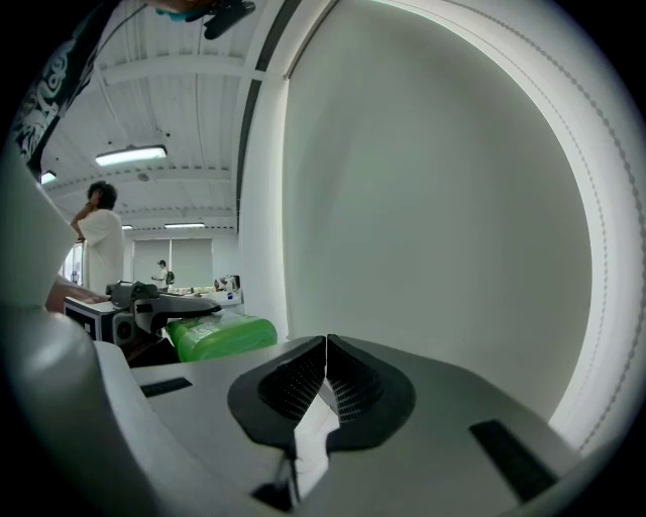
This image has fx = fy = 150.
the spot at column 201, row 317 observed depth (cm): 15
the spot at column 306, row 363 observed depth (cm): 8
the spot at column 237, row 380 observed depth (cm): 5
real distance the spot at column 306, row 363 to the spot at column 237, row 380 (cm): 5
